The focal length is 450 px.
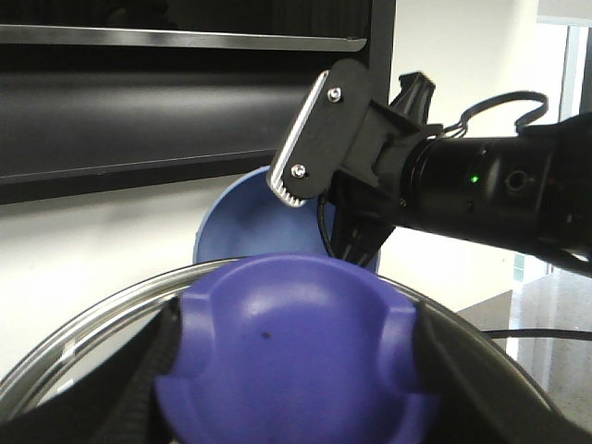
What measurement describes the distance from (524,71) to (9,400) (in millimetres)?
800

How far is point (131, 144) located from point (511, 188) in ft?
1.062

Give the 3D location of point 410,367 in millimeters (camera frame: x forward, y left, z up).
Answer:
(94, -23, -34)

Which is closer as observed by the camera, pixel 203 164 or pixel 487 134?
pixel 203 164

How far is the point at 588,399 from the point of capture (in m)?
0.561

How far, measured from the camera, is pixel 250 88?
48.3 centimetres

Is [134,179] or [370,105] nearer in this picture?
[370,105]

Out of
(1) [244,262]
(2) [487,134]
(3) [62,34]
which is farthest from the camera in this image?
(2) [487,134]

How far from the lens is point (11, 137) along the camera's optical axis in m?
0.367

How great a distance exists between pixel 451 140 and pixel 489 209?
4.5 centimetres

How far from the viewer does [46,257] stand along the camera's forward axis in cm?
43.6

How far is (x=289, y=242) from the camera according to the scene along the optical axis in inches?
14.08

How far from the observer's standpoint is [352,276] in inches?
4.37

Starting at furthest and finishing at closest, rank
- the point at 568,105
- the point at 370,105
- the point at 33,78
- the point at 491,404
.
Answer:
1. the point at 568,105
2. the point at 33,78
3. the point at 370,105
4. the point at 491,404

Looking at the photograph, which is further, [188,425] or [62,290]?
[62,290]

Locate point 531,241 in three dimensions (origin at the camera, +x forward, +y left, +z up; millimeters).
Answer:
(198, -101, -16)

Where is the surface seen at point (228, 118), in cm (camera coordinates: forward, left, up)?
(46.4, 6.9, 8.6)

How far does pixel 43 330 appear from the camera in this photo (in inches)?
17.57

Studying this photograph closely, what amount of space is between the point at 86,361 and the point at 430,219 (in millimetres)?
170

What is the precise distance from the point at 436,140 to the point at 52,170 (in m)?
0.303

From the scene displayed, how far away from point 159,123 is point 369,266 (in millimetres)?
250

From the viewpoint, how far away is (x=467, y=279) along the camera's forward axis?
77.7 centimetres

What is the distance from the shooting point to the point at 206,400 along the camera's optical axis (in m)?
0.087
